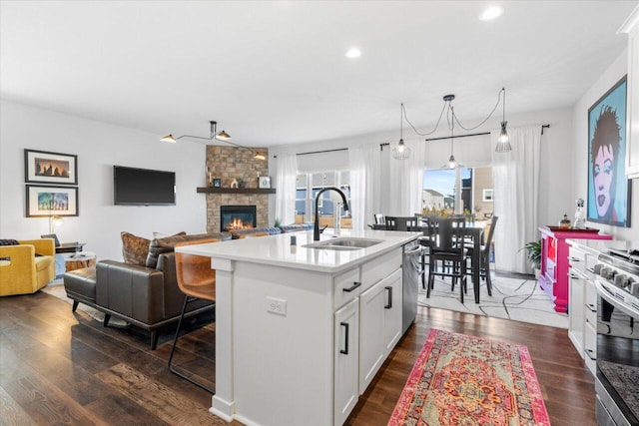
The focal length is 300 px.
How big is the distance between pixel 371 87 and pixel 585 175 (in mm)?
3107

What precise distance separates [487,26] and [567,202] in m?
3.59

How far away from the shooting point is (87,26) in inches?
102

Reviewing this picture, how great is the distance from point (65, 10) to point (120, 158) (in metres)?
3.98

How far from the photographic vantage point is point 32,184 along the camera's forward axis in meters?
4.73

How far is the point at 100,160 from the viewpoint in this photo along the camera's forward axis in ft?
18.3

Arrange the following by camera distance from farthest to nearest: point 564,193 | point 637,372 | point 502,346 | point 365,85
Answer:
point 564,193, point 365,85, point 502,346, point 637,372

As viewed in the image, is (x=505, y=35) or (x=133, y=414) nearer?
(x=133, y=414)

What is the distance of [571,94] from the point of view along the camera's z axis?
4.15 m

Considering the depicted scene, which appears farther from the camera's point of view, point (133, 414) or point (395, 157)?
point (395, 157)

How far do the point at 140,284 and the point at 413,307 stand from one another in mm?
2480

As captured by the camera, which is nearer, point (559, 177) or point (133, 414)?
point (133, 414)

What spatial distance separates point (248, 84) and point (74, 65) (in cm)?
186

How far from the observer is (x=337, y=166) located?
22.9 ft

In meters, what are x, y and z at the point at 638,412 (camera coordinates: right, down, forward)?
(1.34, 0.84, 1.27)

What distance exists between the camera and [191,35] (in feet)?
8.95

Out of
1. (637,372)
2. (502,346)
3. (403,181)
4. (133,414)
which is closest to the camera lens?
(637,372)

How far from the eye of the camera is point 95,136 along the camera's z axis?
18.0ft

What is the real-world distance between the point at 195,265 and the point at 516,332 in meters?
2.89

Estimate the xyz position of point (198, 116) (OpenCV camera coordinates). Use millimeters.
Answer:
(-2072, -1654, 5156)

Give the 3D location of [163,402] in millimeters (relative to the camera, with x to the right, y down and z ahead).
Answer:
(-927, 1125, 1791)

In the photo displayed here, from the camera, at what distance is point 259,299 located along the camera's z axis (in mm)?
1571

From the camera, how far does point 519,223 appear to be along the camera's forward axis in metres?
5.00
